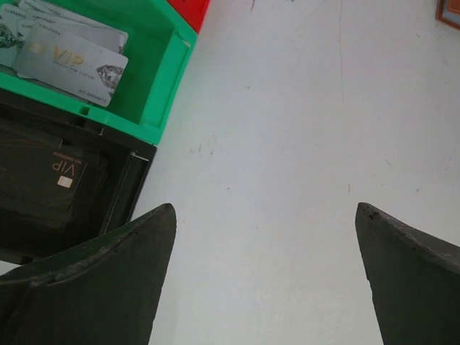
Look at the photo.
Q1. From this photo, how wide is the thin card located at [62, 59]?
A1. 53 millimeters

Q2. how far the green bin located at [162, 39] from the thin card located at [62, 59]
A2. 95 millimeters

